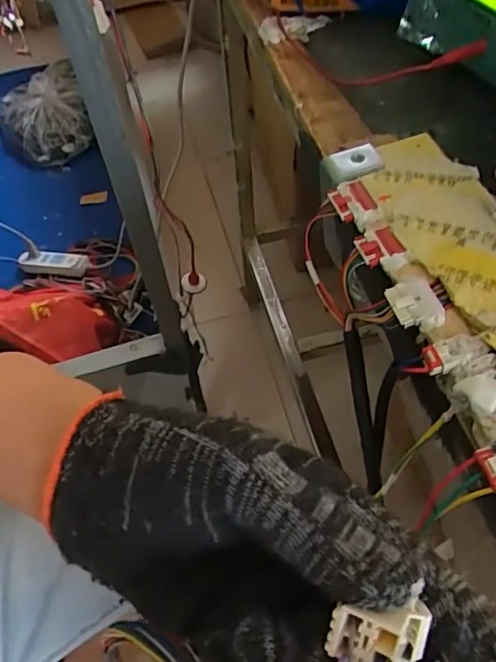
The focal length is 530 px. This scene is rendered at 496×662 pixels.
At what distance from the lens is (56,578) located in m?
0.439

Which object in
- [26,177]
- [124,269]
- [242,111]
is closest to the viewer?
[242,111]

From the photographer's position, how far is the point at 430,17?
0.464 m

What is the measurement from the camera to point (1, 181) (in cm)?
151.5

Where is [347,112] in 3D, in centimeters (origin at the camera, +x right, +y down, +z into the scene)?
(8.7, -19.0, 46.2)

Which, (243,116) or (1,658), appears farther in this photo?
(243,116)

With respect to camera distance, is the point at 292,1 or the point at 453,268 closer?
the point at 453,268

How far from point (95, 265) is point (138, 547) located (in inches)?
45.66

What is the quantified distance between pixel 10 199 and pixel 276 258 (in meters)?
0.810

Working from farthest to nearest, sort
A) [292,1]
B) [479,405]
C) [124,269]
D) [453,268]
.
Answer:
[124,269], [292,1], [453,268], [479,405]

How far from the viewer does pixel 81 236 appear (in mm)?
1359

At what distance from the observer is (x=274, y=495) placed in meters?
0.155

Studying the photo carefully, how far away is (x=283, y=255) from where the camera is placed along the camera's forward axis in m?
1.211

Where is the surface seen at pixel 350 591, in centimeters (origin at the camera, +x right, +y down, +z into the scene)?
(2.7, 7.0, 14.3)

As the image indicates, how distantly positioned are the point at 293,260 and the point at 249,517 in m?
1.099

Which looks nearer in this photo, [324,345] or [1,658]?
[1,658]

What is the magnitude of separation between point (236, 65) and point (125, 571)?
0.840 metres

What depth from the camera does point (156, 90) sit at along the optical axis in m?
2.250

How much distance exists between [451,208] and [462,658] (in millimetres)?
270

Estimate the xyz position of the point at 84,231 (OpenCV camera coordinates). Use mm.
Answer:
(-420, -257, 1368)

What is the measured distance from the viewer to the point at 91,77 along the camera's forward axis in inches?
18.95

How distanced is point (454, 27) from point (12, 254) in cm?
109.3

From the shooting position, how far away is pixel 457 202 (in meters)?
0.345
